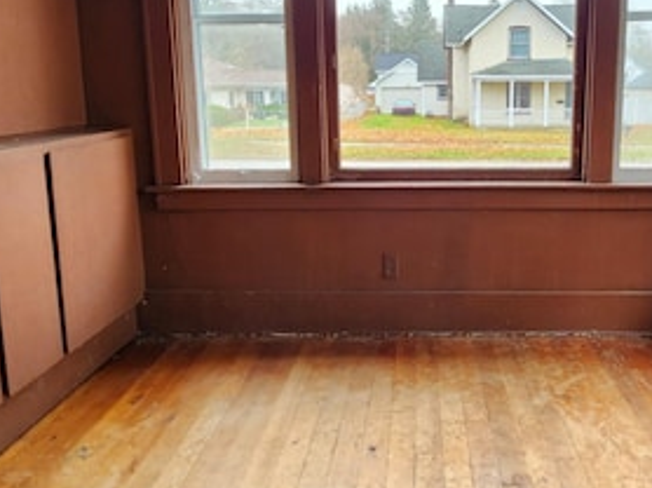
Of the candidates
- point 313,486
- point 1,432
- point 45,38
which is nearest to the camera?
point 313,486

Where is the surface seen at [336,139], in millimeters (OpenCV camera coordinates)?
(74, -519, 3185)

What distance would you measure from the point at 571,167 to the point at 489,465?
1580 mm

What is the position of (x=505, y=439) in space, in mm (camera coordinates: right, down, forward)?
(647, 687, 2257)

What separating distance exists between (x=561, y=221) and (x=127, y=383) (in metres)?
2.09

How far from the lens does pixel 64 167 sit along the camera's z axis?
2.67 meters

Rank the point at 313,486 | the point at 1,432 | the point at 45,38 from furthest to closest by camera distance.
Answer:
the point at 45,38 > the point at 1,432 > the point at 313,486

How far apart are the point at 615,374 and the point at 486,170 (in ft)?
3.67

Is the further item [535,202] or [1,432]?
[535,202]

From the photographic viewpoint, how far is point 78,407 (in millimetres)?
2750

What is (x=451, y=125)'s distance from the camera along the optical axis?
3.13 m

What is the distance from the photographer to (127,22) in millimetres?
3163

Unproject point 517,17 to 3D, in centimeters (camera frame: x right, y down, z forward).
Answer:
(93, -109, 296)

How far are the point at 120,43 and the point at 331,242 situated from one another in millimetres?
1372

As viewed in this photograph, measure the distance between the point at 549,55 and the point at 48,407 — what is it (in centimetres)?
265

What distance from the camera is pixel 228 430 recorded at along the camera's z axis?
2470mm

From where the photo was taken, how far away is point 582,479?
199 cm

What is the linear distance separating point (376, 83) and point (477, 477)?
74.1 inches

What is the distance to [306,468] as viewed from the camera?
2193 millimetres

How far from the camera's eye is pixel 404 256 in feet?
10.5

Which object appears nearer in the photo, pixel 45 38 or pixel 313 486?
pixel 313 486

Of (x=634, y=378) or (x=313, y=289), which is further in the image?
(x=313, y=289)

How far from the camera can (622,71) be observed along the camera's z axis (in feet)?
9.45
